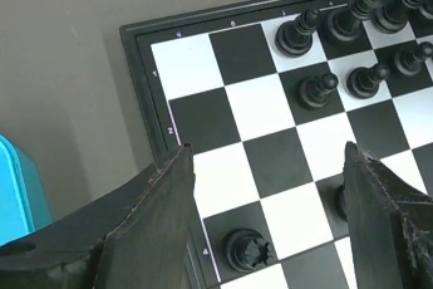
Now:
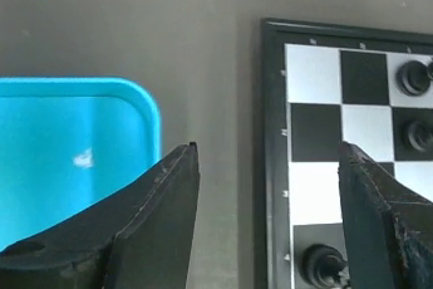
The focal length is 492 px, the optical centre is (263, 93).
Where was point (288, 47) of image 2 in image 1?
[153, 47]
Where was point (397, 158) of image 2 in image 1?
[298, 122]
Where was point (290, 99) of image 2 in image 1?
[168, 97]
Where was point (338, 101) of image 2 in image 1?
[220, 84]
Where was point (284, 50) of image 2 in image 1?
[151, 52]
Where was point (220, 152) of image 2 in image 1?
[118, 169]
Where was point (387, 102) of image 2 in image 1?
[273, 70]
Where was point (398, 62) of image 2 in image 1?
[274, 27]
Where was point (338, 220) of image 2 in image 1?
[249, 201]
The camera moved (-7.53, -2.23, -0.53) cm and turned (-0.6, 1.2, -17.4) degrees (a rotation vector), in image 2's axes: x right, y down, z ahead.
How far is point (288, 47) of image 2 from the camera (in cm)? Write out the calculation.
Same point in image 1: (153, 47)
Lens distortion: small
Corrected for the turn = (153, 47) rotated by (0.6, -1.2, 17.4) degrees = (162, 9)
Shift in x = 162 - 288 = -126 px
Pixels from centre = 162 - 263 = -101 px
Depth = (focal length * move right - pixels from centre * move ahead) / shift = (492 * (-7.53) - (-101) * (-0.53)) / (-126) = (-3704.76 - 53.53) / (-126) = -3758.29 / (-126) = 29.8 cm
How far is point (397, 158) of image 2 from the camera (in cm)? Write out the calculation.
Same point in image 1: (298, 122)
Lens distortion: small
Corrected for the turn = (298, 122) rotated by (0.6, -1.2, 17.4) degrees = (278, 124)
Shift in x = 278 - 397 = -119 px
Pixels from centre = 278 - 263 = 15 px
Depth = (focal length * move right - pixels from centre * move ahead) / shift = (492 * (-7.53) - 15 * (-0.53)) / (-119) = (-3704.76 - (-7.95)) / (-119) = -3696.81 / (-119) = 31.1 cm
